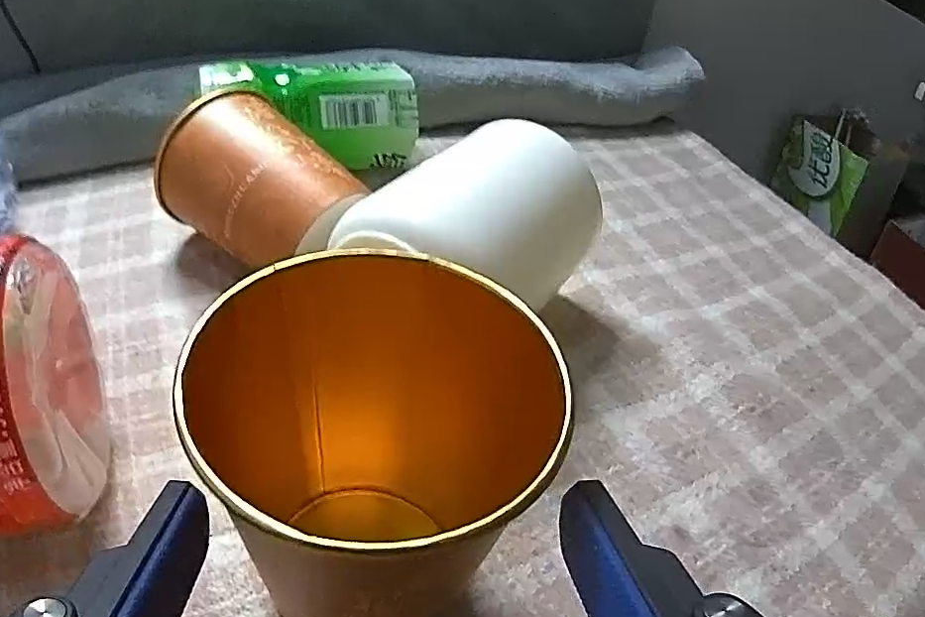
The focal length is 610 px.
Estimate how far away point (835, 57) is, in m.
0.540
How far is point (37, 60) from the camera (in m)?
0.314
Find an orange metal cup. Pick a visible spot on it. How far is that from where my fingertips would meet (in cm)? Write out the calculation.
Where the fingertips would meet: at (384, 489), depth ~ 13.1 cm
Orange metal cup: at (239, 174), depth ~ 22.7 cm
Forward = object depth - fingertip depth = 22.7 - 13.1 = 9.6 cm
Right of the fingertips ~ -5.7 cm
Down from the fingertips ~ -9.5 cm
Total distance = sqrt(forward**2 + right**2 + down**2) = sqrt(9.6**2 + (-5.7)**2 + (-9.5)**2) = 14.7 cm
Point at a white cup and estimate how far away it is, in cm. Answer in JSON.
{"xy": [509, 200], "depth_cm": 19.6}
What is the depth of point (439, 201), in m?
0.188
